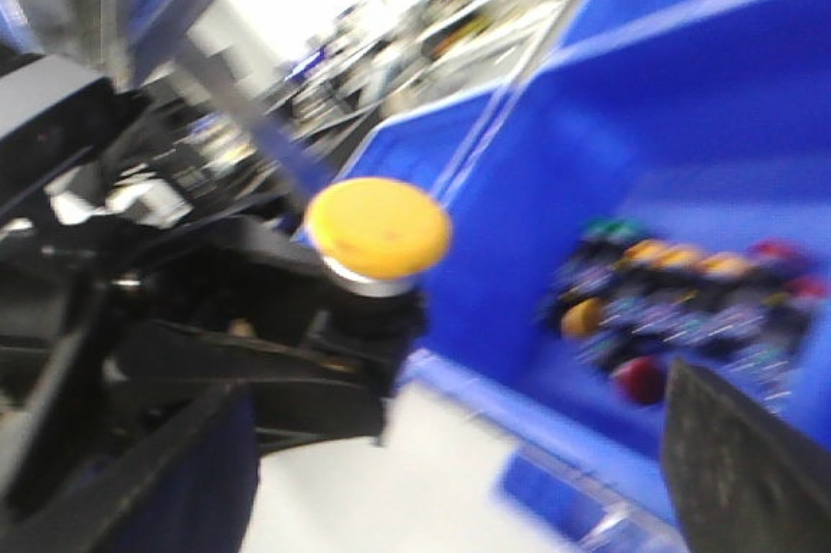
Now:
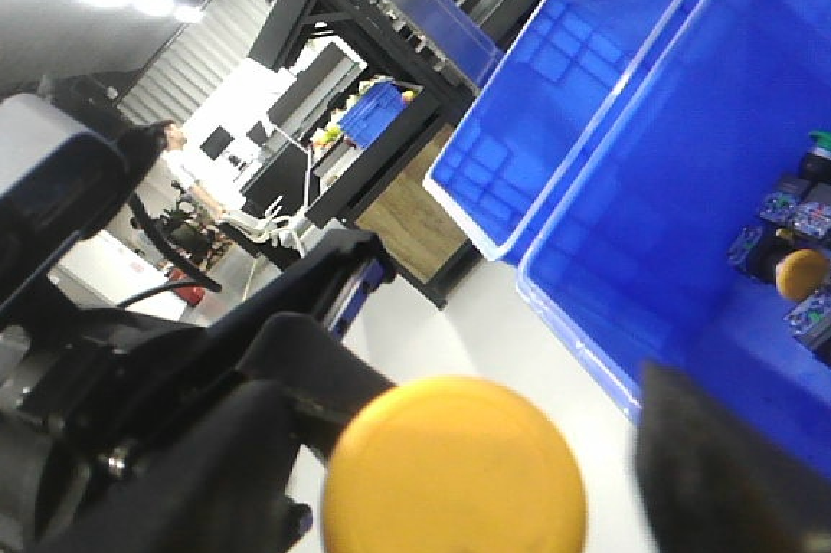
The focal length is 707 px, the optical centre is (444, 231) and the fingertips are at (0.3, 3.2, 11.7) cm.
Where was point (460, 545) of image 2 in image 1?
[388, 229]
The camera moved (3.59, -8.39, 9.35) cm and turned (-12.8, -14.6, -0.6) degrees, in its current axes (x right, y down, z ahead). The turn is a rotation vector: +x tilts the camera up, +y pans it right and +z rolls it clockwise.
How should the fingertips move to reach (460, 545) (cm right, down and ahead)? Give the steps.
Match in image 1: (388, 229)
Lens distortion: small
With the camera's turn undone = (388, 229) rotated by (12.8, 14.6, 0.6) degrees = (572, 67)
Disparity in y = 67 - 545 = -478 px
Pixels from centre = 67 - 231 = -164 px
Depth = (focal length · move down - pixels from centre · move ahead) / disparity = (707 · (-8.39) - (-164) · 9.35) / (-478) = (-5931.73 - (-1533.4)) / (-478) = -4398.33 / (-478) = 9.2 cm
Right of the camera = (x - centre x) · depth / focal length = (460 - 444) · 9.2 / 707 = 0.2 cm
Down from the camera = (y - centre y) · depth / focal length = (545 - 231) · 9.2 / 707 = 4.1 cm
From the fingertips = (right, down, depth) - fingertips = (0.2, 4.1, 9.2) - (0.3, 3.2, 11.7) = (-0.1, 0.9, -2.5) cm
If I closed now, would that point be between the fingertips? maybe
